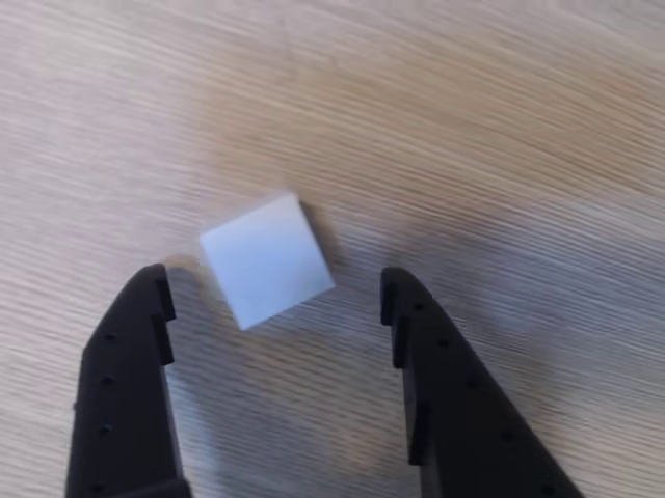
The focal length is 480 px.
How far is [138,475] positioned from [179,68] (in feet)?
0.371

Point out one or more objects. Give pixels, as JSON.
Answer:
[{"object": "pale cube", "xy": [266, 259]}]

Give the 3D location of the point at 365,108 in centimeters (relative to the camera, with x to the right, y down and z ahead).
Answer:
(1.3, -3.9, 14.2)

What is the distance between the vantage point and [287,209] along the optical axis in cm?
13.3

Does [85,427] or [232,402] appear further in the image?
[232,402]

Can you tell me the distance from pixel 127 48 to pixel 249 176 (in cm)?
5.7

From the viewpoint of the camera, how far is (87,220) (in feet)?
0.444

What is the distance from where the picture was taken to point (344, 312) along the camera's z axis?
149mm

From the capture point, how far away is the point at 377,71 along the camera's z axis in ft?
0.459

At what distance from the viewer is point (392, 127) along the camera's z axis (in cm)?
14.3

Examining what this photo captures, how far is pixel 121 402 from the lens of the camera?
0.077 metres

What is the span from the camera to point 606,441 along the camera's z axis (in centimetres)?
16.3

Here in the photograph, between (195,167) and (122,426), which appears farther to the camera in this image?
(195,167)

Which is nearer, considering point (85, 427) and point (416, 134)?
point (85, 427)

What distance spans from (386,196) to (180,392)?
9.2 cm

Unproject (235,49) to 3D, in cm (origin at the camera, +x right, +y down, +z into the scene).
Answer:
(-2.6, -5.6, 13.3)

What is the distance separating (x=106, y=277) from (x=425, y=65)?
12.2 cm

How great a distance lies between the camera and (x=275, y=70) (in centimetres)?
13.6
